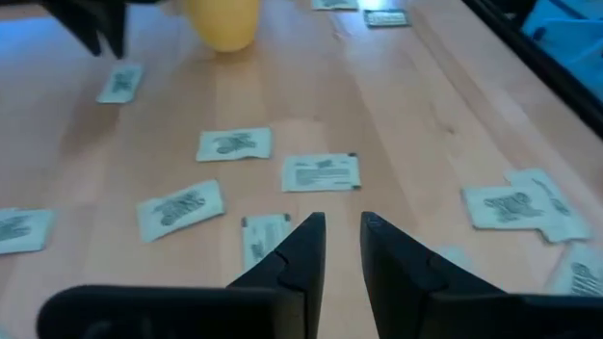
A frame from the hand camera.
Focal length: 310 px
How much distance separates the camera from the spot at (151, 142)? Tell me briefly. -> It's roughly 28.2 cm from the lens.
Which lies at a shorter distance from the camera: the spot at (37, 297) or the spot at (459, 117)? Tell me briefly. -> Should be the spot at (37, 297).
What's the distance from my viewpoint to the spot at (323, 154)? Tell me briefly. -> About 26.6 cm.
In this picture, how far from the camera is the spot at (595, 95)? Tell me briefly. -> I'd estimate 29.4 cm.
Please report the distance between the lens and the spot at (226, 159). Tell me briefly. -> The spot at (226, 159) sits about 26.6 cm away.
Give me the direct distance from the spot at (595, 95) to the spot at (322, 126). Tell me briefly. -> Roughly 26.5 cm.
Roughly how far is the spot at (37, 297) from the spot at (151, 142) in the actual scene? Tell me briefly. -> I get 13.9 cm.
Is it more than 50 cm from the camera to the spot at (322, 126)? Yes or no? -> no
